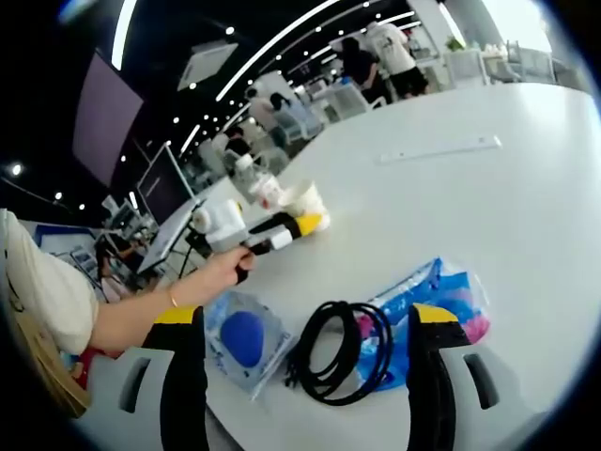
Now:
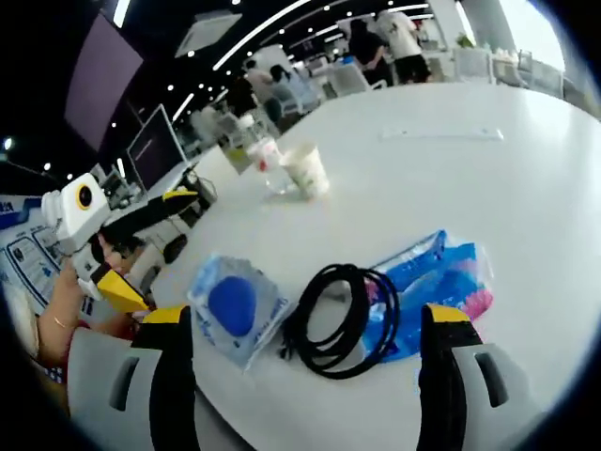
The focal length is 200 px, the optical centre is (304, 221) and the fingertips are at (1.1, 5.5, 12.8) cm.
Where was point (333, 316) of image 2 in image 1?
[332, 347]
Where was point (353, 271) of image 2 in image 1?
[345, 307]
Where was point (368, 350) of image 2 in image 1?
[364, 379]
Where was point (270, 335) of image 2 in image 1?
[275, 366]
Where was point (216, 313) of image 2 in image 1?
[228, 345]
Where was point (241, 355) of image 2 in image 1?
[251, 384]
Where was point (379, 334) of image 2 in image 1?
[373, 364]
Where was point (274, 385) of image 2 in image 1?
[280, 411]
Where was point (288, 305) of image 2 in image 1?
[291, 339]
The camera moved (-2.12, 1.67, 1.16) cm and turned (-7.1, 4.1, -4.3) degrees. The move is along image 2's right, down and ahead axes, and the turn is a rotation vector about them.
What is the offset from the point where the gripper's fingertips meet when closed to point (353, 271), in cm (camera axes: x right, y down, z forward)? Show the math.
Match in image 1: (345, 307)
Lens distortion: small
Without the rotation = (345, 307) rotated by (7.1, -4.1, 4.3) degrees = (324, 280)
Disparity in x = 324 - 353 = -29 px
Pixels from centre = 324 - 304 = 20 px
Depth = (focal length * move right - pixels from centre * move ahead) / disparity = (200 * (-2.12) - 20 * 1.16) / (-29) = (-424 - 23.2) / (-29) = -447.2 / (-29) = 15.4 cm
Right of the camera: about 3.9 cm
Down from the camera: about 4.0 cm
Offset = (right, down, depth) - fingertips = (3.9, 4.0, 15.4) - (1.1, 5.5, 12.8) = (2.8, -1.5, 2.6) cm
Would the fingertips close on that exact spot? no
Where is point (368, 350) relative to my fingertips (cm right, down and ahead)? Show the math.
Match in image 1: (364, 379)
Lens distortion: large, but it has little effect on this depth
Without the rotation = (364, 379) rotated by (7.1, -4.1, 4.3) degrees = (335, 343)
Disparity in x = 335 - 368 = -33 px
Pixels from centre = 335 - 304 = 31 px
Depth = (focal length * move right - pixels from centre * move ahead) / disparity = (200 * (-2.12) - 31 * 1.16) / (-33) = (-424 - 35.96) / (-33) = -459.96 / (-33) = 13.9 cm
Right of the camera: about 5.5 cm
Down from the camera: about 11.1 cm
Offset = (right, down, depth) - fingertips = (5.5, 11.1, 13.9) - (1.1, 5.5, 12.8) = (4.4, 5.6, 1.1) cm
Would the fingertips close on that exact spot? no
